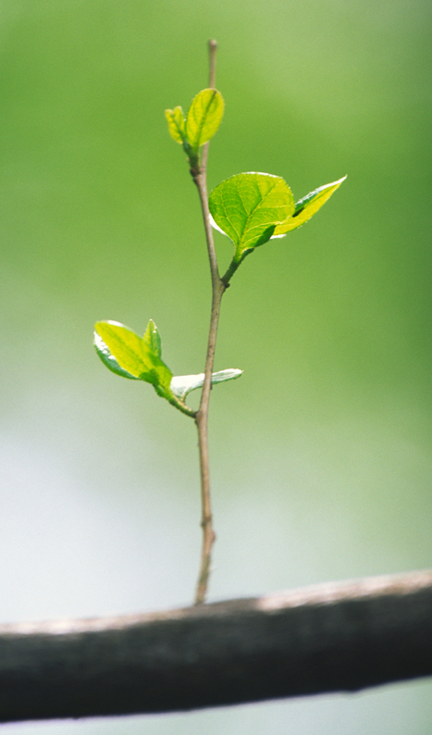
[request] the depth at the leaf stem?
[reply] ~22.6 cm
[request] the depth at the green leaf at (251, 208)?
[reply] ~24.0 cm
[request] the depth at the point at (136, 346)?
[reply] ~23.0 cm
[request] the depth at the point at (277, 195)?
[reply] ~23.7 cm
[request] the depth at the point at (282, 204)?
[reply] ~23.9 cm
[request] the depth at the point at (326, 629)?
[reply] ~17.8 cm
